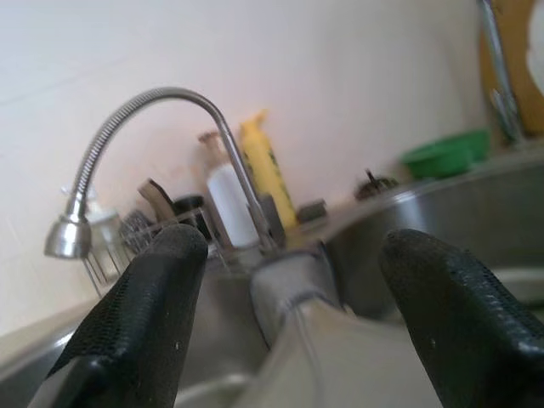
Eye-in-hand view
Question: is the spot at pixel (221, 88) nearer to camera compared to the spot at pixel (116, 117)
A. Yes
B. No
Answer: B

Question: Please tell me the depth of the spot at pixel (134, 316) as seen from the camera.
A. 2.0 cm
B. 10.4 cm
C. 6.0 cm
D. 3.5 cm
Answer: C

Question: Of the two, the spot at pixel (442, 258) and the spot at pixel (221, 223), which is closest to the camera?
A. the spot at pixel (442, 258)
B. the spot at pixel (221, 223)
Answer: A

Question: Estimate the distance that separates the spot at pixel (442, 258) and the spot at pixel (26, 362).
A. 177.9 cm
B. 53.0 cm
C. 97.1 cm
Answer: B

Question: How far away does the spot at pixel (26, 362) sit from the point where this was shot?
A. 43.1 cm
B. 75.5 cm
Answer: A

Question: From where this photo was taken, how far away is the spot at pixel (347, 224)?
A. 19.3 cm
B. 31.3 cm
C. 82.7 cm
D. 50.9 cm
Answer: D

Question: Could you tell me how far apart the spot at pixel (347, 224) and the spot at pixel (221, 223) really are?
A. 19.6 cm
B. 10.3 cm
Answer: A

